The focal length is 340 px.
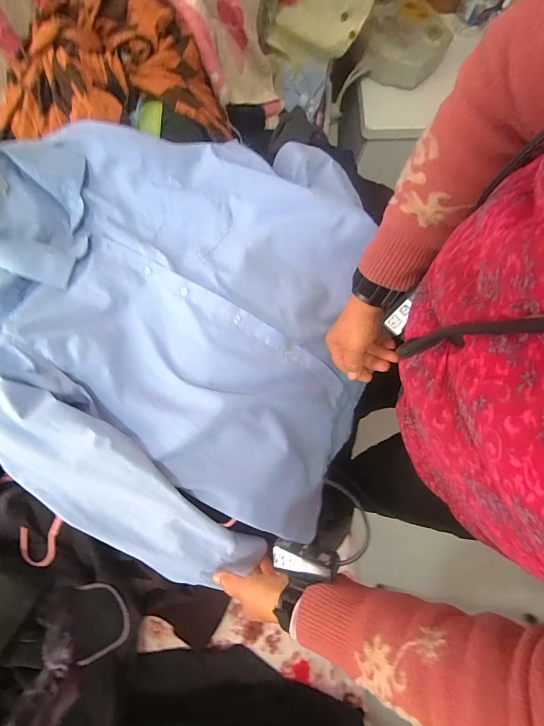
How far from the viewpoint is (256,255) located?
513 millimetres

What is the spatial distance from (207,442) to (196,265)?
0.26 metres

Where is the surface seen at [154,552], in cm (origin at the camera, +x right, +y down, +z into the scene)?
(-16.3, 25.9, 42.0)

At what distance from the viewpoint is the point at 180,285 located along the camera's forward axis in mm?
496

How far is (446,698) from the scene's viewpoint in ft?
0.82

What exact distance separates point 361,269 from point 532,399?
27.7 centimetres

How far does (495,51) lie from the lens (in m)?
0.32

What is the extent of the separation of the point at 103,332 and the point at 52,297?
0.10m

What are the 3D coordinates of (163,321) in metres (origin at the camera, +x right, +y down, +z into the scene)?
(-0.164, -0.055, 0.488)

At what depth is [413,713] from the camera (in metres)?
0.26

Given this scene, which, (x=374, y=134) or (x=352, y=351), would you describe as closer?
(x=352, y=351)

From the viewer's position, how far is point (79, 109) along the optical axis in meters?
0.52

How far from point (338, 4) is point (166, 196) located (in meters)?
0.61

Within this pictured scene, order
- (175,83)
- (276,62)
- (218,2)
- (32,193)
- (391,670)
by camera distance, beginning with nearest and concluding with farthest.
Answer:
(391,670), (32,193), (175,83), (218,2), (276,62)

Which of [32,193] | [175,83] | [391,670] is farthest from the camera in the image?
[175,83]

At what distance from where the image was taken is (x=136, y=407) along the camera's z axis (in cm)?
43.3

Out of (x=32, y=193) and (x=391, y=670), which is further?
(x=32, y=193)

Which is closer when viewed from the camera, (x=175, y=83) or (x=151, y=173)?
(x=151, y=173)

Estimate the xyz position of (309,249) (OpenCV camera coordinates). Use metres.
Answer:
(0.044, -0.155, 0.527)

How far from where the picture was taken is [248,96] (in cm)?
78.6

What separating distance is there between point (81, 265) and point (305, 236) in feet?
1.13

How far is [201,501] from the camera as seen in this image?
16.93 inches

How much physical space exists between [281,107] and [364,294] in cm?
61.7
